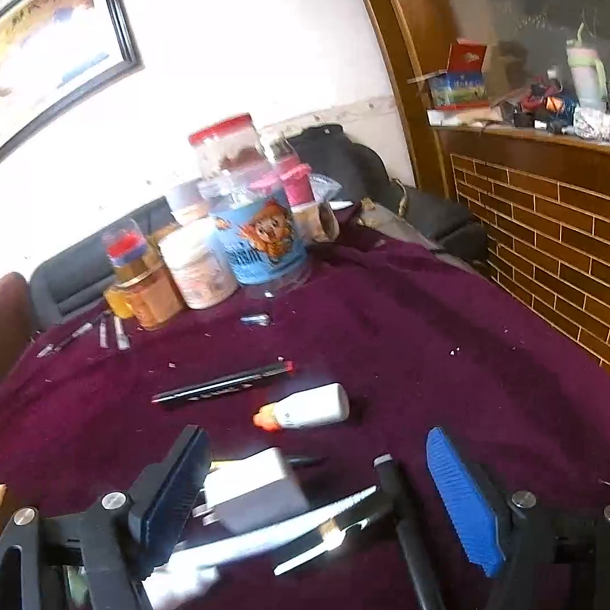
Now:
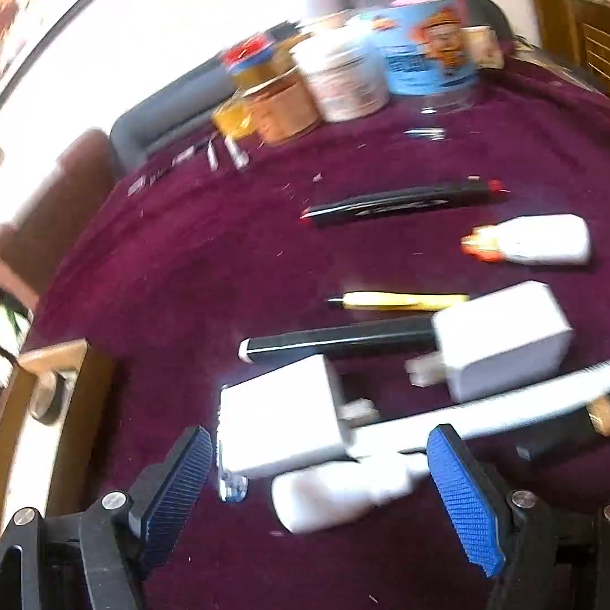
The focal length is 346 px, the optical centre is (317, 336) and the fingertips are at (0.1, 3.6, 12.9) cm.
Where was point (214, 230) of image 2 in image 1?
[101, 403]
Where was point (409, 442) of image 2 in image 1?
[201, 561]
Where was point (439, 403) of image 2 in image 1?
[221, 535]
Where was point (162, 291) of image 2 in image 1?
[61, 451]
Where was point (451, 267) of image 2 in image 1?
[248, 438]
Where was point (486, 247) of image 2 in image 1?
[267, 421]
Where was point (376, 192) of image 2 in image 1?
[210, 378]
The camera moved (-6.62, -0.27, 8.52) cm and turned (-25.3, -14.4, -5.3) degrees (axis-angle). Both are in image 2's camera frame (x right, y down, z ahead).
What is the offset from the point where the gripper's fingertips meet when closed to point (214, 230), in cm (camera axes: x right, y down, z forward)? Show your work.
Same point in image 1: (101, 403)
Lens distortion: too large to triangulate
Depth ~ 32.1 cm
Right of the camera ~ -10.3 cm
Down from the camera ~ -10.5 cm
From the fingertips = (right, down, depth) - fingertips = (-10.3, -10.5, 32.1) - (0.1, 3.6, 12.9) = (-10.4, -14.1, 19.2) cm
Would the fingertips close on that exact spot? no
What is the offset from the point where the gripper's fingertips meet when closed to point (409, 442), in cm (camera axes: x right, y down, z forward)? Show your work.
Same point in image 1: (201, 561)
Lens distortion: too large to triangulate
Depth ~ 13.8 cm
Right of the camera ~ 3.9 cm
Down from the camera ~ 4.5 cm
From the fingertips = (right, down, depth) - fingertips = (3.9, 4.5, 13.8) - (0.1, 3.6, 12.9) = (3.8, 0.9, 0.9) cm
Would the fingertips close on that exact spot? maybe
